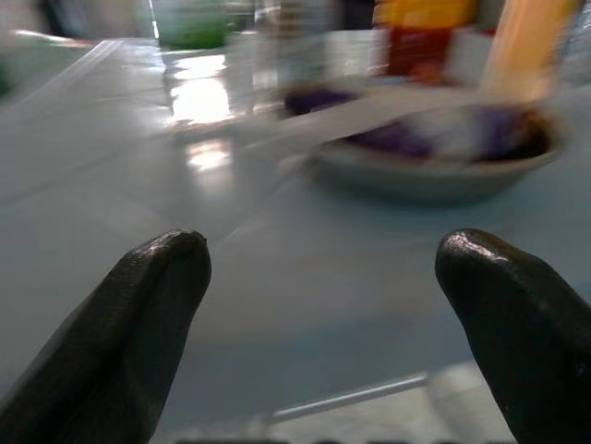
Operator: Is the spot at pixel (x=259, y=151) at a shallower depth than the spot at pixel (x=364, y=129)? Write 1 for yes and 0 for no.
Robot: 0
Operator: Say the depth of the spot at pixel (x=476, y=338). Answer in millimetres.
Robot: 84
Operator: Need depth of the spot at pixel (x=460, y=290) from the camera. Answer in millimetres.
Robot: 90
Operator: How far off is the spot at pixel (x=125, y=298) from whoever took this picture in millimetres?
Robot: 64
